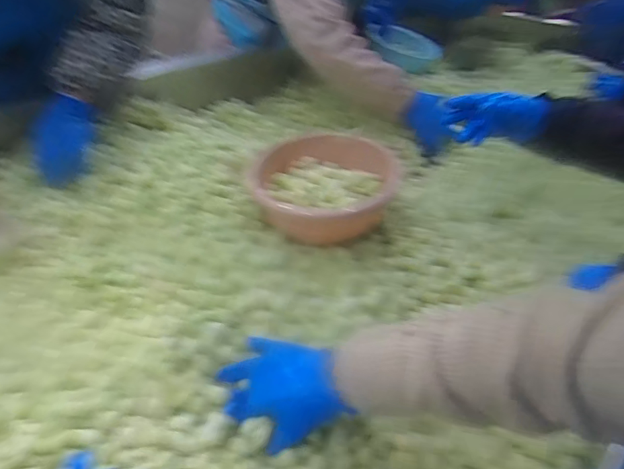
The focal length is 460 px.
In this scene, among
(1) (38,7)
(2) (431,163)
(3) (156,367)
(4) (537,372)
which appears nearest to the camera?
(4) (537,372)

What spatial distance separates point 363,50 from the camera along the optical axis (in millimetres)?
1041

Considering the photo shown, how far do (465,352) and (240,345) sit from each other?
0.967ft

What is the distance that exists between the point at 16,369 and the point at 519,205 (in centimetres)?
89.8

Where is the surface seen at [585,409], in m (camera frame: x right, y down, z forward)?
(0.193, 0.123, 0.333)

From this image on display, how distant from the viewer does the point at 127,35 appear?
2.537 feet

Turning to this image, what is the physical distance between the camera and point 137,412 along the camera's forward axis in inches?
19.81

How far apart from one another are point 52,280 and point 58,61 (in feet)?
1.161

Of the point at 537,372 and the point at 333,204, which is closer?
the point at 537,372

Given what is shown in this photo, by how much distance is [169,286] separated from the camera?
0.631 m

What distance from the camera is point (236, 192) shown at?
0.749 m

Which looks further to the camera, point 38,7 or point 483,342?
point 38,7

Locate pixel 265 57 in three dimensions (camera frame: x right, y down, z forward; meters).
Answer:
(-0.114, -0.430, 1.100)

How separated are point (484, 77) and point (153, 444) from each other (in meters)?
1.477

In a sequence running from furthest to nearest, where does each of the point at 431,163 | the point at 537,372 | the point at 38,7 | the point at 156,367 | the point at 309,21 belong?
the point at 431,163 > the point at 309,21 > the point at 38,7 > the point at 156,367 > the point at 537,372

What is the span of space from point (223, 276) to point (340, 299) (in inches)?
6.53

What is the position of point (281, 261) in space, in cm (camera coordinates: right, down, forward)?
(-4.6, 4.0, 67.4)

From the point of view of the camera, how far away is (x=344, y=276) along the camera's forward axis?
66.0 centimetres

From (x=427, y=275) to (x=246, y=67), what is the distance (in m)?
0.719

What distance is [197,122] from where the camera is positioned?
989 millimetres

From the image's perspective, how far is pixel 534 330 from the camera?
36.7 centimetres

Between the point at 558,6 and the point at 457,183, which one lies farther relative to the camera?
the point at 558,6

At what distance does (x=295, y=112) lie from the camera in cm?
114.9
